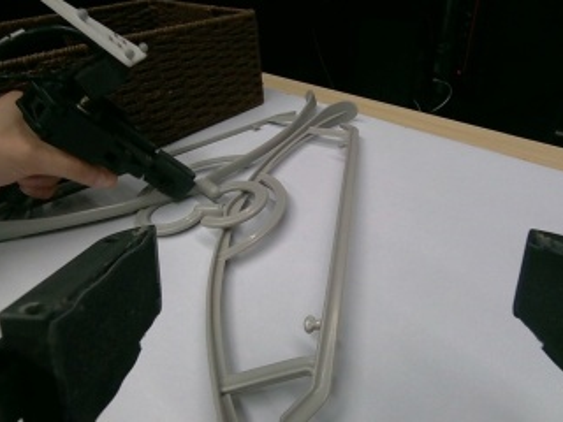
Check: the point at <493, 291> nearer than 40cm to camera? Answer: yes
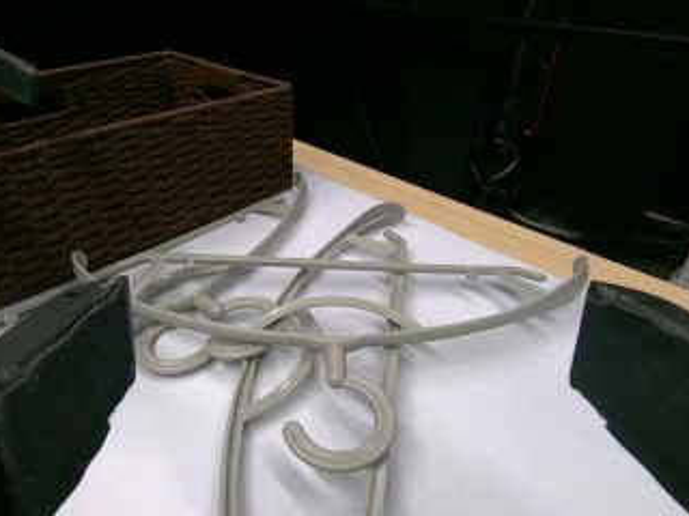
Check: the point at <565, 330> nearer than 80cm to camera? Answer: yes
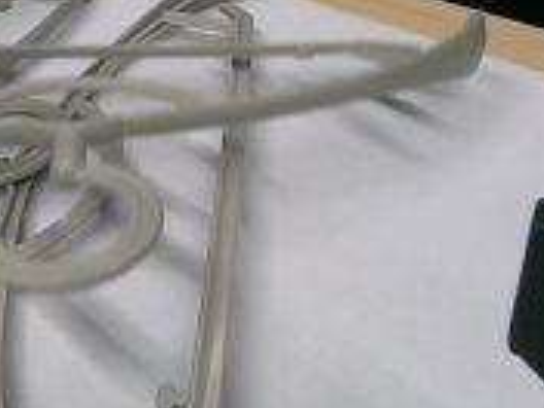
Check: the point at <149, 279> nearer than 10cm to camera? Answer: no
